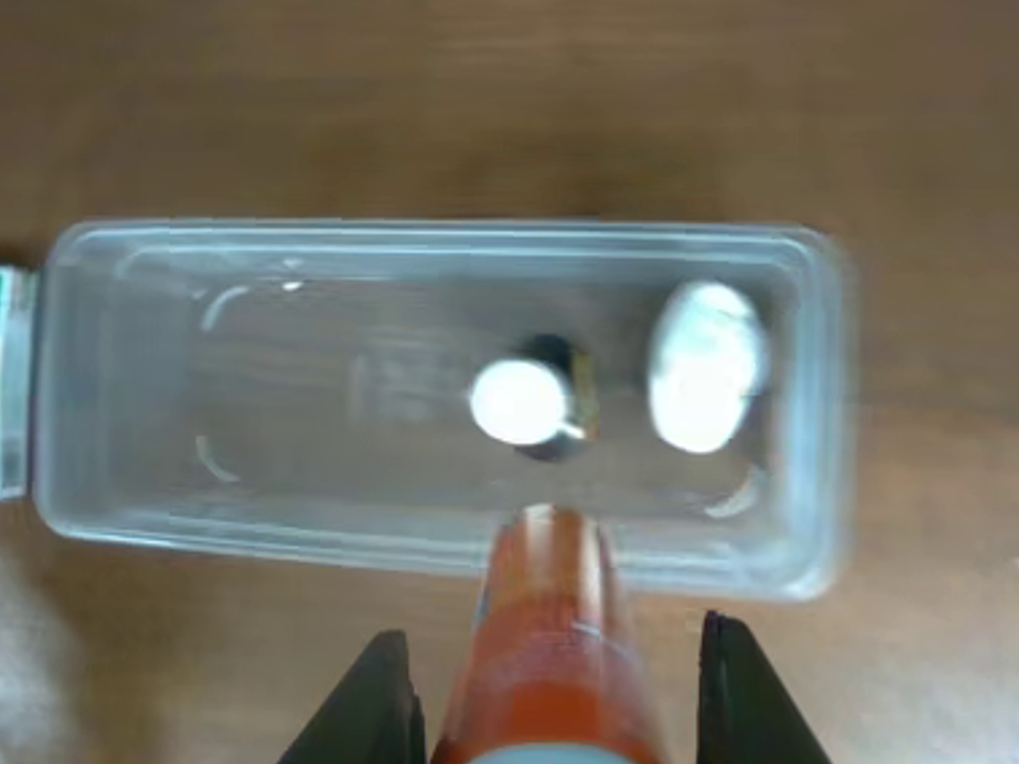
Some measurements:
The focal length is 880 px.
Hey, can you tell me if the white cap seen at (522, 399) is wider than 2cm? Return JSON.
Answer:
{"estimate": true}
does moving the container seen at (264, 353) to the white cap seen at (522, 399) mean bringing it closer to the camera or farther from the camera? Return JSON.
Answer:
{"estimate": "closer"}
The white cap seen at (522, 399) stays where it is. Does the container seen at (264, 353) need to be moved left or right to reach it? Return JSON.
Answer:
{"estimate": "right"}
